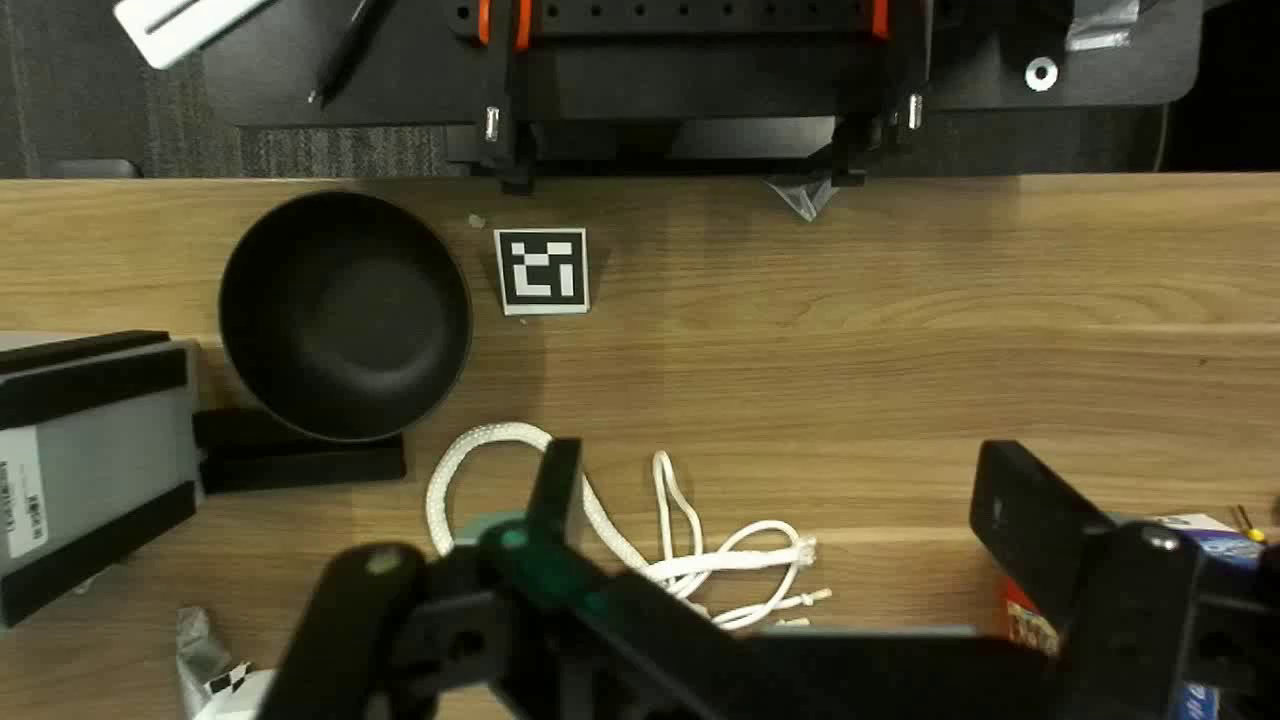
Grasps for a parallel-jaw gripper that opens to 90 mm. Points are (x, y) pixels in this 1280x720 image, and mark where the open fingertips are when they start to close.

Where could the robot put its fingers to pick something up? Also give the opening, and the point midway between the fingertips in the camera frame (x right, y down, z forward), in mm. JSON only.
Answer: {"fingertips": [[734, 534], [740, 575]], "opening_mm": 36, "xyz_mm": [77, 157, 602]}

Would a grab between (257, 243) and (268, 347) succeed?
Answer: No

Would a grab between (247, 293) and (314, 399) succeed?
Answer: No

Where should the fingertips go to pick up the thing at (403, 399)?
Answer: [[219, 349], [343, 344]]

